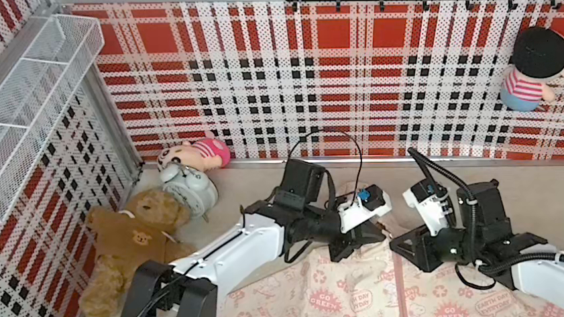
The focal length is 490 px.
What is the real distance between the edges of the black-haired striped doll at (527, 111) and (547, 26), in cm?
16.5
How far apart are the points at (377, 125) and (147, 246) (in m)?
0.604
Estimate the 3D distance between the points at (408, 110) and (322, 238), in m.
0.509
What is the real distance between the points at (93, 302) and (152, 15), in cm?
56.2
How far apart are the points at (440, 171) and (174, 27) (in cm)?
64.3
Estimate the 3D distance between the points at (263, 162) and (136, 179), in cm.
31.9
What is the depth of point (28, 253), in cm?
87.7
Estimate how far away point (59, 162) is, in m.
0.977
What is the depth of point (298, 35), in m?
1.014
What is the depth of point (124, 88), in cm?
109.9
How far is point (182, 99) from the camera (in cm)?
113.4
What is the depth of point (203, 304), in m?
0.506
